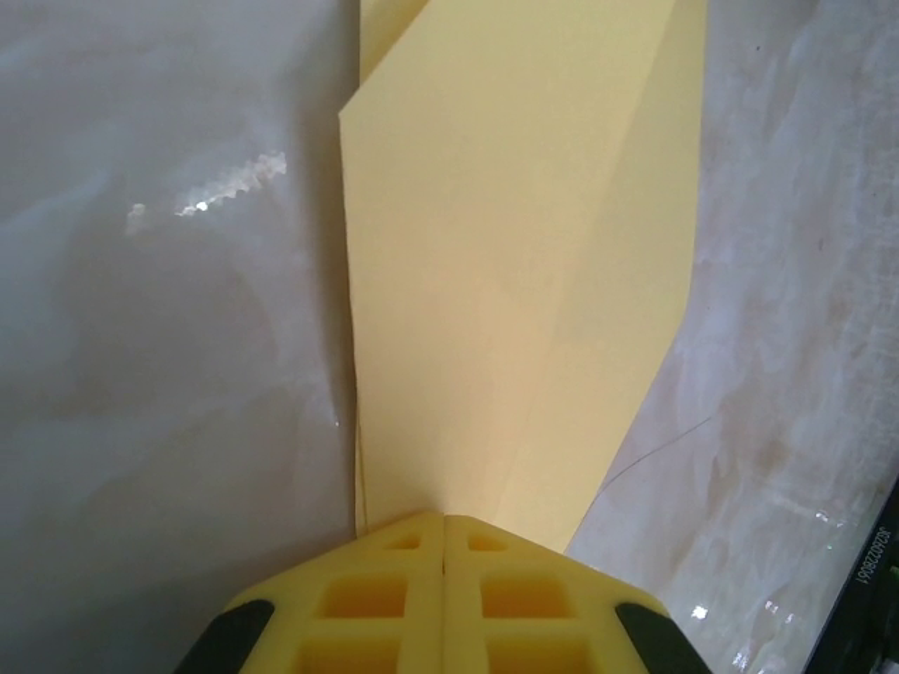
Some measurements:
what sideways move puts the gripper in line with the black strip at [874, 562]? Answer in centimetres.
right by 23.7
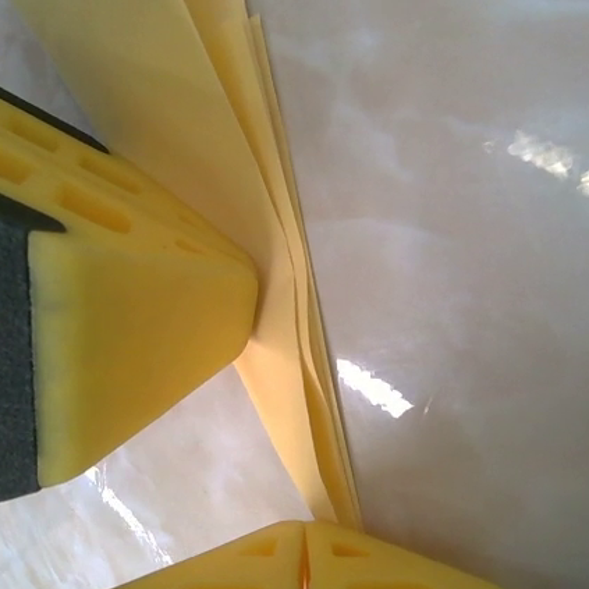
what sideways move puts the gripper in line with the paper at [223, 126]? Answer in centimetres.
left by 1.4
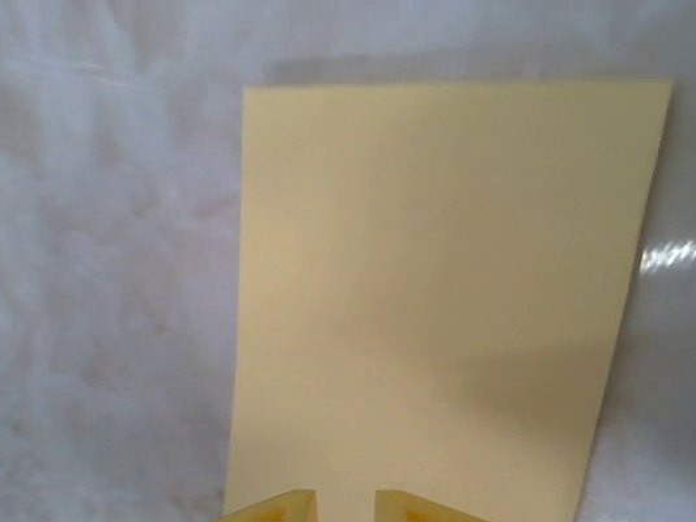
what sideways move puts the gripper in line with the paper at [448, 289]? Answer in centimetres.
right by 2.4
